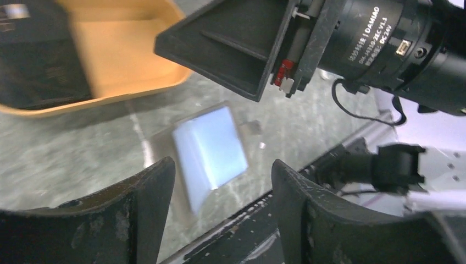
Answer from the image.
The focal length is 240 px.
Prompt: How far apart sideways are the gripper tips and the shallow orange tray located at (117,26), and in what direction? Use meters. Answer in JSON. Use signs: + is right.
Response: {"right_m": -0.123}

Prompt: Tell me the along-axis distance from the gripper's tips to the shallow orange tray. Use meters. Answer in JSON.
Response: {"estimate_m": 0.174}

